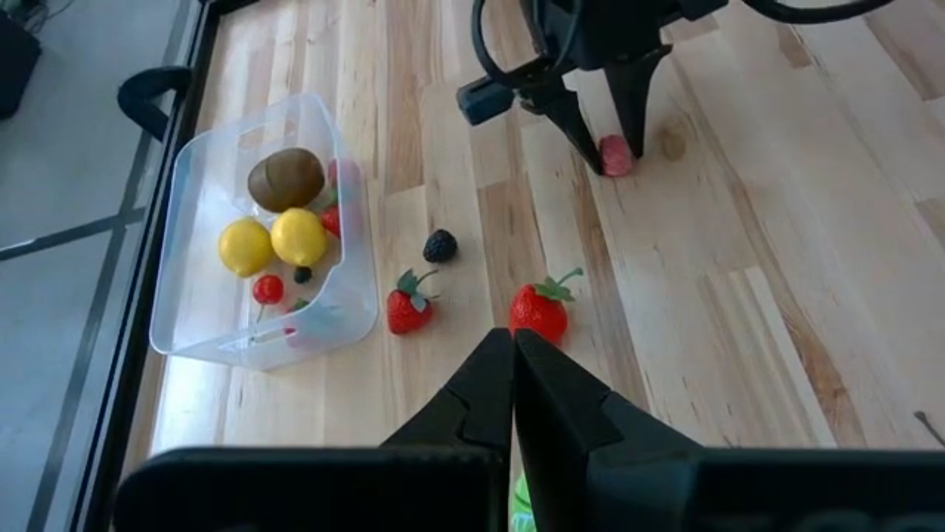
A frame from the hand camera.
Should the kiwi go left or right if it is to be horizontally centred in this photo?
right
Toward the blackberry: must the kiwi shift left or right in the frame?
right
